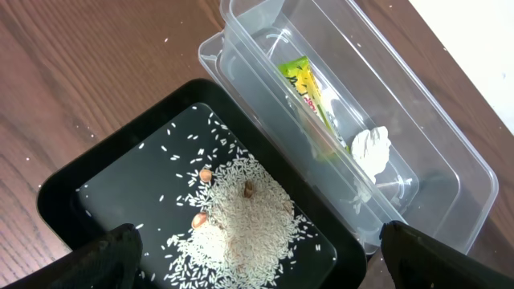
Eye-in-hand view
[request] how much further does the gripper need to advance to be level with the black tray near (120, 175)
Answer in centimeters. Answer in JSON.
[reply] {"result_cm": 15.2}
[request] How far do I need to slide sideways to line up with the black tray (centimeters)? Answer in JSON. Count right as positive.
[reply] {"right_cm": -14.0}
